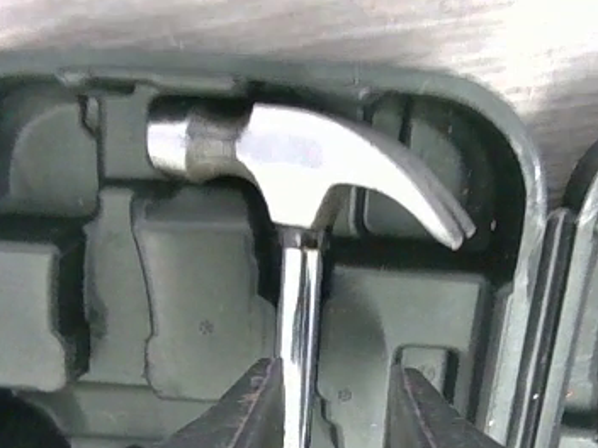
Operator: Depth to pixel (172, 121), please.
Robot: 0.156 meters, roughly.
Operator: Let me know the depth of pixel (206, 128).
Robot: Approximately 0.155 meters.
Operator: Which sits further from the lens, pixel (214, 95) or pixel (12, 46)?
Robot: The farther one is pixel (12, 46).
Operator: does pixel (581, 299) exceed 0.082 meters in distance from the camera
Robot: Yes
Operator: What's the spatial distance between pixel (172, 121) and pixel (31, 133)?
Robot: About 0.043 meters, straight-line.
Operator: Depth reading at pixel (31, 133)?
Robot: Approximately 0.174 meters.
